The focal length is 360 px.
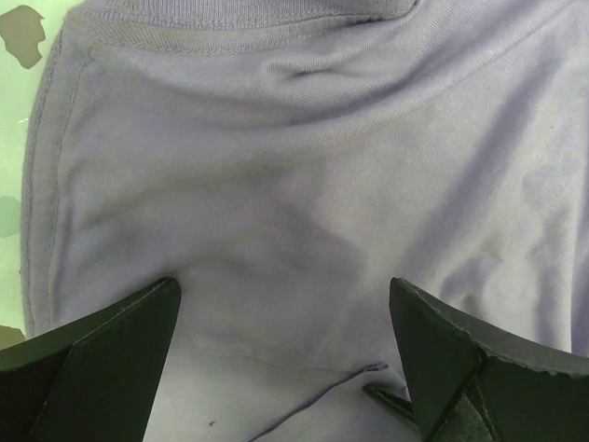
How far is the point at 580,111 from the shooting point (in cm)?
17.4

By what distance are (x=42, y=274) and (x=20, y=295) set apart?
12 mm

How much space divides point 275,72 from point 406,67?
0.177ft

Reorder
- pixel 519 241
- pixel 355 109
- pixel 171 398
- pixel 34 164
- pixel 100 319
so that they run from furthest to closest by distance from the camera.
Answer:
pixel 519 241 > pixel 171 398 > pixel 355 109 > pixel 34 164 > pixel 100 319

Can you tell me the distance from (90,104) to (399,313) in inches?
5.10

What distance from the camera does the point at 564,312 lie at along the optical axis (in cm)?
21.3

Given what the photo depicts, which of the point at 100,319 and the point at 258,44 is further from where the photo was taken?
the point at 258,44

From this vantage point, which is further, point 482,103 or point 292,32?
point 482,103

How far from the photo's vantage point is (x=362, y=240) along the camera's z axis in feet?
0.549

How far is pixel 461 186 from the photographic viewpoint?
6.74 inches

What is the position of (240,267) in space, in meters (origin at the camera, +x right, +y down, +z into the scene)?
(-0.023, 0.020, 0.159)

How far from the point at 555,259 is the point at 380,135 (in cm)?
13.7

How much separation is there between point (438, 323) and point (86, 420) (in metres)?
0.089

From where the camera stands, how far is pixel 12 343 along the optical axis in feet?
0.473

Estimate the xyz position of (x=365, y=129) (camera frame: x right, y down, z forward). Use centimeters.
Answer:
(2.9, -3.8, 14.9)

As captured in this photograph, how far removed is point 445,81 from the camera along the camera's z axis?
0.151 meters

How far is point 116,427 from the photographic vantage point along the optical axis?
0.098m

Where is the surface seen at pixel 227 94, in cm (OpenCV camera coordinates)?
(-2.4, -4.6, 13.2)

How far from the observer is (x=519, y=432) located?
0.062m

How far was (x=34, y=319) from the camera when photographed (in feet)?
0.470

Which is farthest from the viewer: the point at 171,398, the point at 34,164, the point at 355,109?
the point at 171,398

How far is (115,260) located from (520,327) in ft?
0.729
